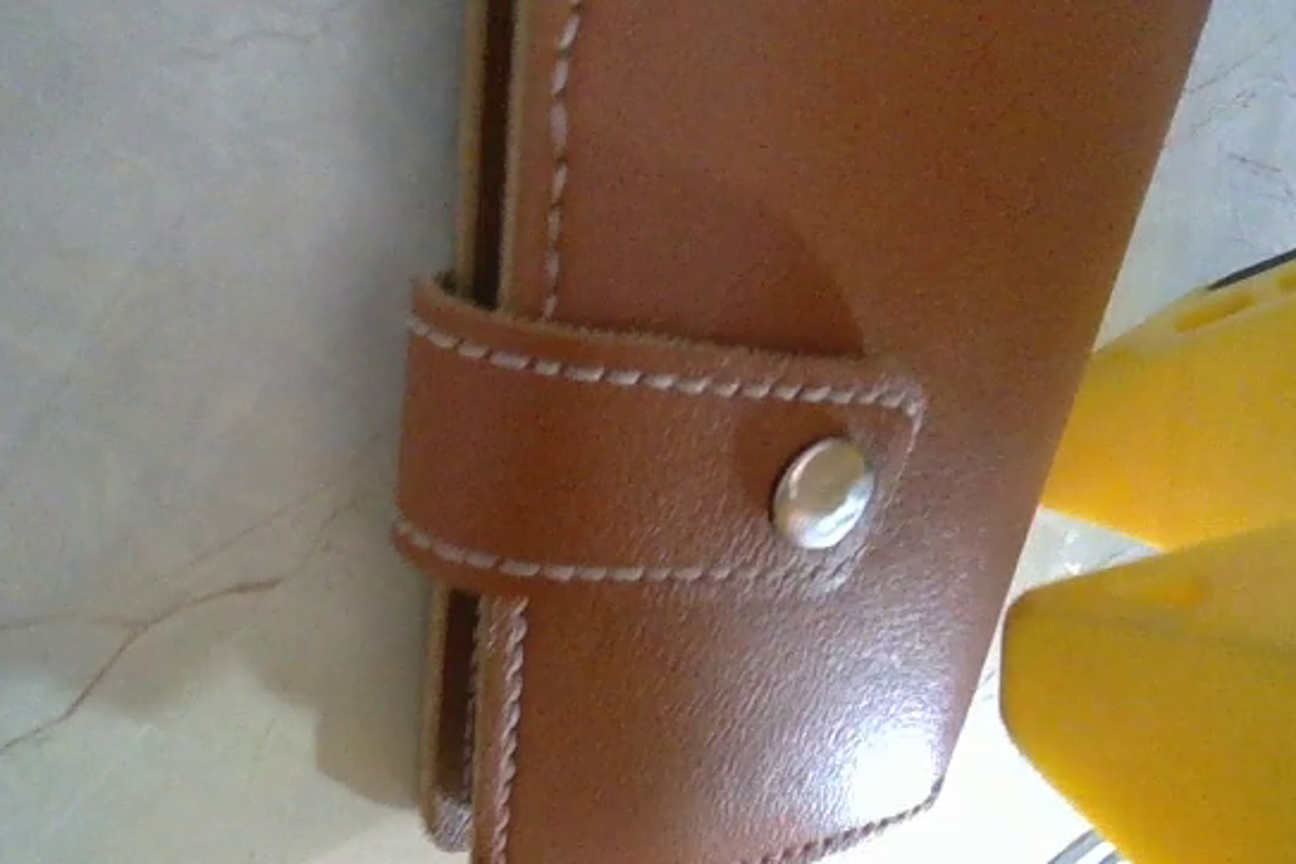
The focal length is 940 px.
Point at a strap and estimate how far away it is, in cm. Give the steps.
Pixel: (624, 471)
Opposite edges: (628, 583), (671, 341)
Size in pixels = √((671 - 628)² + (583 - 341)²) = 246 px
Real size ≈ 2.0 cm
Depth = focal length · real size / size in pixels = 940 · 2.0 / 246 = 7.6 cm
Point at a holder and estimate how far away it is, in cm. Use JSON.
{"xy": [741, 258], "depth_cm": 7.0}
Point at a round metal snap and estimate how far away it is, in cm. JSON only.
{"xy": [824, 495], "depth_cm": 8.2}
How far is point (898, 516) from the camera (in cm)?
9.3
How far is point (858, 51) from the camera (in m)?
0.068
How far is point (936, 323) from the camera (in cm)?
8.4
